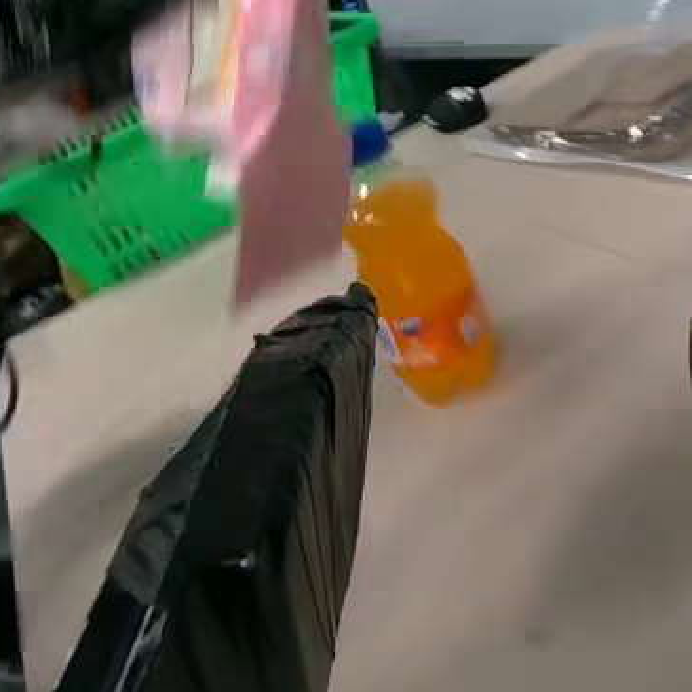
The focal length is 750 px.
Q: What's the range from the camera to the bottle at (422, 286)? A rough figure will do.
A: roughly 35cm
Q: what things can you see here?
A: there's a bottle of orange drink, a pink object, a green plastic basket, a clear plastic package and a black-wrapped gripper part.
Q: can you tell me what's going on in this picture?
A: a black-wrapped gripper part reaches over a beige tabletop with an orange drink bottle, a pink object and a green basket around it.
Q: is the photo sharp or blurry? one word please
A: blurry
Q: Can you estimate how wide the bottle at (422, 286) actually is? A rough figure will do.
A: roughly 5cm
